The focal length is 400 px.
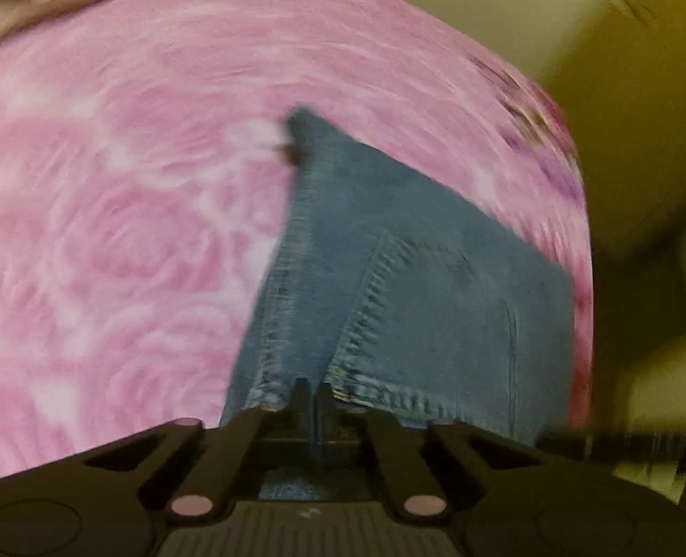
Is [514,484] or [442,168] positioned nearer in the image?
[514,484]

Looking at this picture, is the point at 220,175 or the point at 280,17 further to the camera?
the point at 280,17

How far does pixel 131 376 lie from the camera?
180 mm

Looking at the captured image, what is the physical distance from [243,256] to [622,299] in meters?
2.29

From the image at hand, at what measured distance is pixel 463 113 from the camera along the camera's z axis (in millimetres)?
479

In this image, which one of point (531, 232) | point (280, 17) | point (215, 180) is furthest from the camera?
point (280, 17)

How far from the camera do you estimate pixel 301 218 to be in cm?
23.0

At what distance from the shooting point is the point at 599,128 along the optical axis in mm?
1372

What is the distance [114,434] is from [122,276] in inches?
3.67

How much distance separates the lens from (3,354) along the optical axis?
0.15m

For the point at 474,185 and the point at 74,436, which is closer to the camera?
the point at 74,436

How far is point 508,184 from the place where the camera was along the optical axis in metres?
0.41

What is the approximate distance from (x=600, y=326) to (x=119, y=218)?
6.575ft

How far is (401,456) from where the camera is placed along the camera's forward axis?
7.7 centimetres

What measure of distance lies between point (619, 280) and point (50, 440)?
2471 mm

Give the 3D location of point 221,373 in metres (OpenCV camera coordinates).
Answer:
(-0.064, 0.050, 0.199)

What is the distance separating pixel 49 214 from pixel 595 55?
1.77 m

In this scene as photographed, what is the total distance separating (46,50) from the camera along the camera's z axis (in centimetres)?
29.7

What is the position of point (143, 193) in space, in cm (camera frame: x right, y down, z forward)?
(-13.5, -6.0, 24.4)

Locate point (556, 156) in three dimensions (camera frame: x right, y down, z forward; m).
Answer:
(0.332, -0.190, 0.530)

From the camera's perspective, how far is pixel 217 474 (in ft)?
0.22

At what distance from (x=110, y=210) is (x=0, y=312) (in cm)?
10.0

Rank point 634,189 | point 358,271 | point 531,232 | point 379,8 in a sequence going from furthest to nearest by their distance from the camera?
point 634,189 → point 379,8 → point 531,232 → point 358,271
